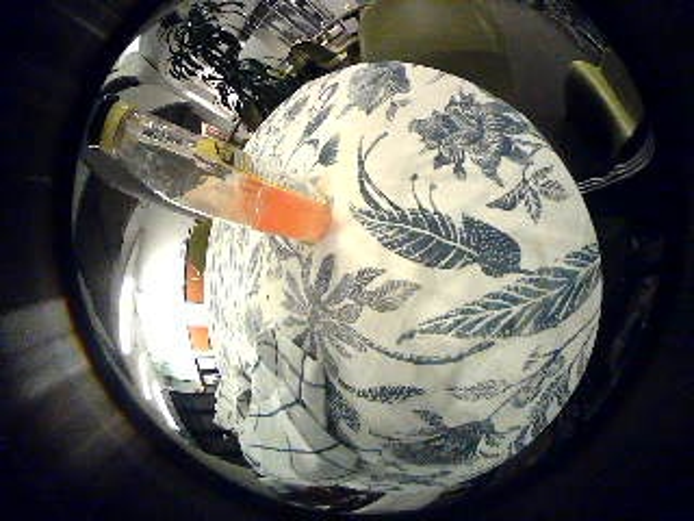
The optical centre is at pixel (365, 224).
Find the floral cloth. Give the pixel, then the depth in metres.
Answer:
[456, 283], 0.074 metres

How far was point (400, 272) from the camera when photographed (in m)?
0.091

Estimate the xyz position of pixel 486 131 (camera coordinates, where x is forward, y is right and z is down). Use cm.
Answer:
(8.2, 7.4, -5.5)

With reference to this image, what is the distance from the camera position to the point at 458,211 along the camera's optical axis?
8.2 cm

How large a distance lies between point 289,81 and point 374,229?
1778mm

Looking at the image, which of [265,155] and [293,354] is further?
[265,155]

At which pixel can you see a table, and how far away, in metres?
[456,326], 0.067 metres

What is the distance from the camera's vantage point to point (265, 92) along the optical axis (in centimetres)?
103.0

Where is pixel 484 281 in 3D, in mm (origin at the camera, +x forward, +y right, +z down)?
(67, 57, 31)

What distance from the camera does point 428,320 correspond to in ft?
0.248

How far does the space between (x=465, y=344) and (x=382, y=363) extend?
51 mm

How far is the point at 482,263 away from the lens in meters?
0.070

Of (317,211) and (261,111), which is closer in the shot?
(317,211)

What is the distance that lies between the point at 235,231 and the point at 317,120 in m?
0.268

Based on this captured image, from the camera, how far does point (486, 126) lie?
8.2 centimetres

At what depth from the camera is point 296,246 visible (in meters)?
0.146

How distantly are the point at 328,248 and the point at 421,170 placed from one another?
8.8cm

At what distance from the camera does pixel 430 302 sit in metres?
0.078
